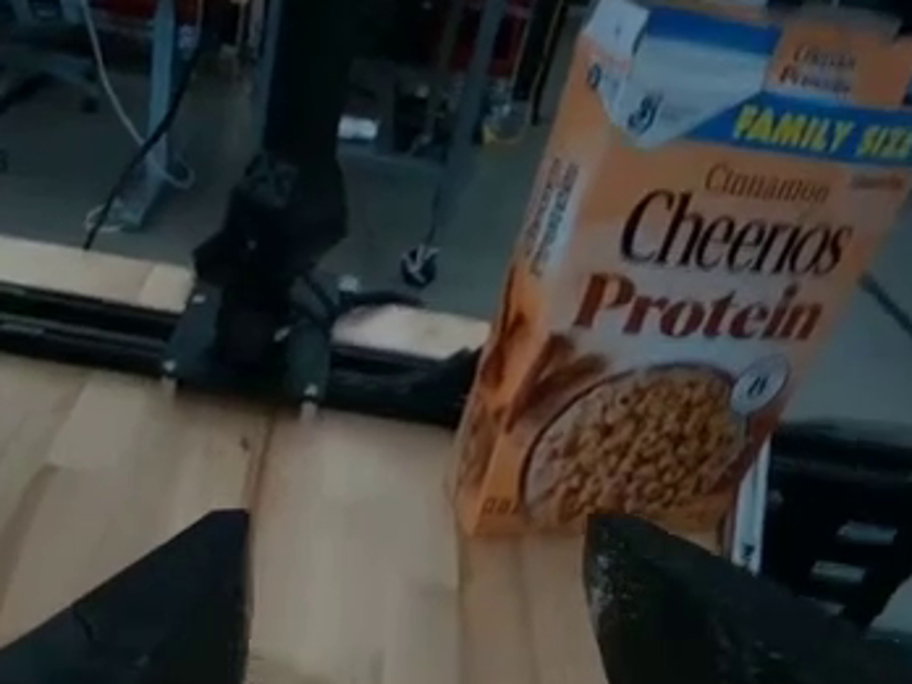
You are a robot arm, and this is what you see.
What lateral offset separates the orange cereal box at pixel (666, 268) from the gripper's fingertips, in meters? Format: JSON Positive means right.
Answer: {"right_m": 0.154}
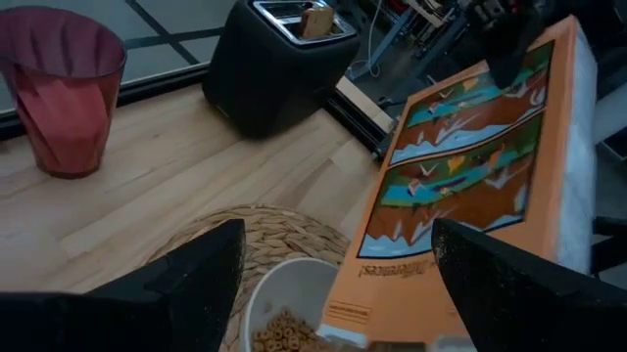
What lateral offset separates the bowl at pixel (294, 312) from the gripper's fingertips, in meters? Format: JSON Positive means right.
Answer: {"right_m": -0.035}
